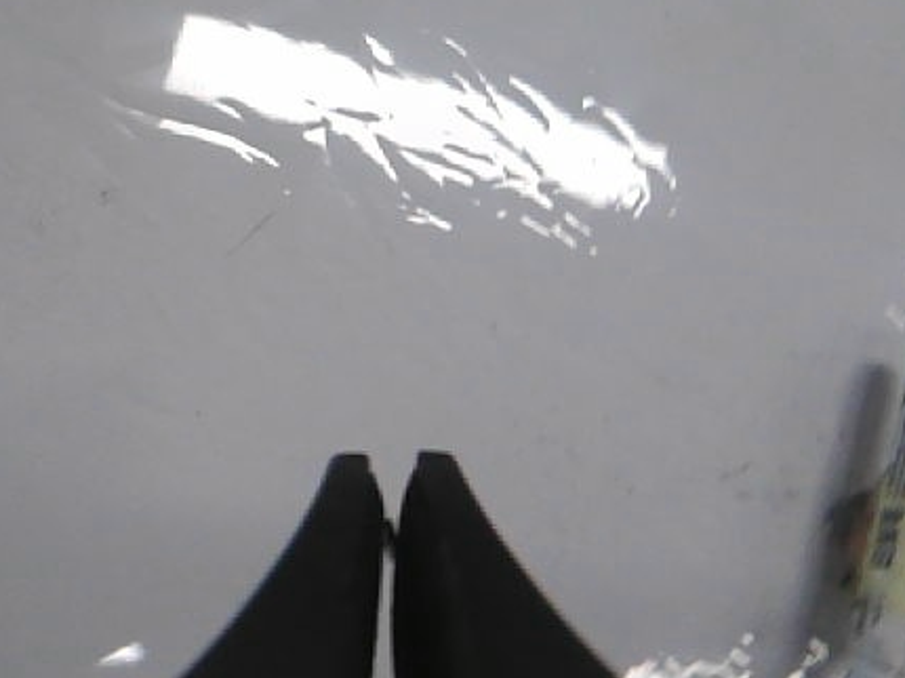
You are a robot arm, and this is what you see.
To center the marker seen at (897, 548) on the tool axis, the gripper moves 5.7 inches right and 4.5 inches down.
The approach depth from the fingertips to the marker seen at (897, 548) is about 5.8 inches.
